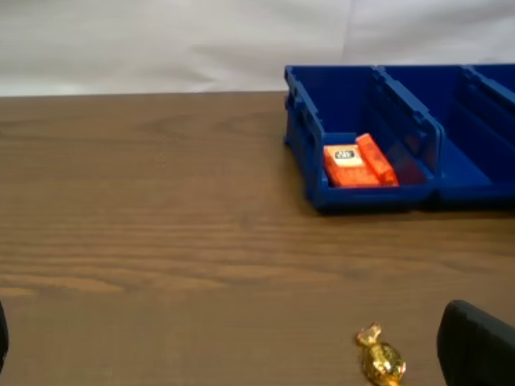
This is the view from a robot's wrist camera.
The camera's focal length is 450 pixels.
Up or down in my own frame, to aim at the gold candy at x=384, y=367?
down
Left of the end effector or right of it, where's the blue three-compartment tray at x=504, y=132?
right
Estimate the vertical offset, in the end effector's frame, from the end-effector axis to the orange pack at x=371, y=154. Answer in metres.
down 0.100 metres
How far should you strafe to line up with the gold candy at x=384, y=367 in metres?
right 0.091 metres
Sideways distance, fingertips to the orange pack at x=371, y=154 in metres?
right 0.123 metres
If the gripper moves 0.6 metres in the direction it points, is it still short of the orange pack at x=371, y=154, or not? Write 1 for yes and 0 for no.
0
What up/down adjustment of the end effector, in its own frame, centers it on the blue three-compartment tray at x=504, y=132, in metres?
down 0.086 metres
